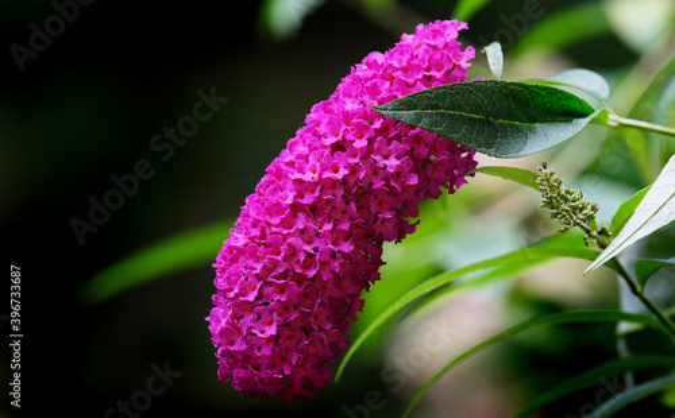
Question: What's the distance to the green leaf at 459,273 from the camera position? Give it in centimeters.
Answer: 37.6cm

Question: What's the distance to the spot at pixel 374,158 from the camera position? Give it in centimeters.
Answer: 36.9cm

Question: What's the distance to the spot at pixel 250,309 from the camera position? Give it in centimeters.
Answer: 37.2cm

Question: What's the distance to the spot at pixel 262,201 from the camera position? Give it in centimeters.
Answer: 37.7cm

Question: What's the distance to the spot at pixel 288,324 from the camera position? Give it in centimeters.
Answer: 37.5cm

